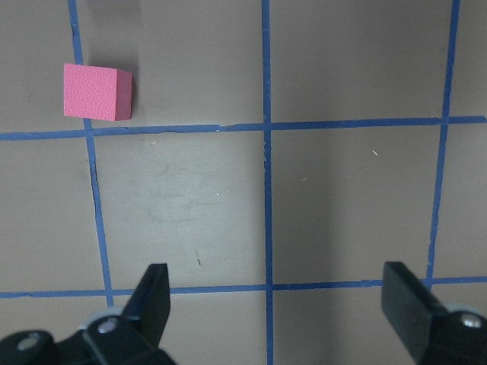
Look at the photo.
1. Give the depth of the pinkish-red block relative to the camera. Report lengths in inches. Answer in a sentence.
The z-distance from the camera to the pinkish-red block is 16.1 in.
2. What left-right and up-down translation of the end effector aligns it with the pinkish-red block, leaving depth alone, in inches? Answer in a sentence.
Relative to where the gripper currently aims, the pinkish-red block lies 7.6 in left and 3.5 in up.
